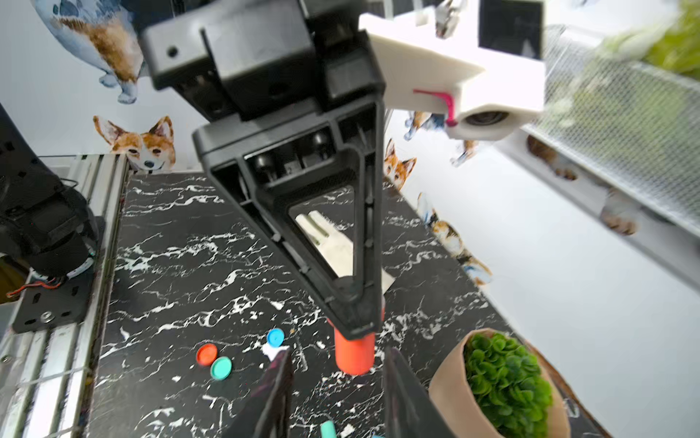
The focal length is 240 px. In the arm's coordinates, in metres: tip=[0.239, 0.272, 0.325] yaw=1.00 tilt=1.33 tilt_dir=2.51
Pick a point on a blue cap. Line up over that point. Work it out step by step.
Blue cap: pixel (275, 335)
Where the gripper would land: below the picture
Error right in the picture ≈ -0.034 m
Error up in the picture ≈ 0.149 m
Picture right, in the arm's axes = (cos(yaw), sin(yaw)) = (cos(1.00), sin(1.00)) = (0.540, 0.841)
Picture up, in the arm's axes = (-sin(yaw), cos(yaw)) = (-0.841, 0.540)
Move = error right × picture right + error up × picture up = -0.034 × (0.540, 0.841) + 0.149 × (-0.841, 0.540) = (-0.144, 0.052) m
Goal = tip + move = (0.239, 0.272) + (-0.144, 0.052) = (0.095, 0.324) m
Distance to move = √((-0.144)² + 0.052²) = 0.153 m
Lined up to begin with (within 0.02 m)? 0.153 ≥ 0.02, so no
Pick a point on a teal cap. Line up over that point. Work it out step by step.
Teal cap: pixel (222, 365)
Where the gripper would land: below the picture
Error right in the picture ≈ -0.100 m
Error up in the picture ≈ 0.100 m
Picture right, in the arm's axes = (cos(yaw), sin(yaw)) = (cos(1.00), sin(1.00)) = (0.540, 0.841)
Picture up, in the arm's axes = (-sin(yaw), cos(yaw)) = (-0.841, 0.540)
Move = error right × picture right + error up × picture up = -0.100 × (0.540, 0.841) + 0.100 × (-0.841, 0.540) = (-0.138, -0.030) m
Goal = tip + move = (0.239, 0.272) + (-0.138, -0.030) = (0.101, 0.242) m
Distance to move = √((-0.138)² + (-0.030)²) = 0.141 m
Lined up to begin with (within 0.02 m)? 0.141 ≥ 0.02, so no
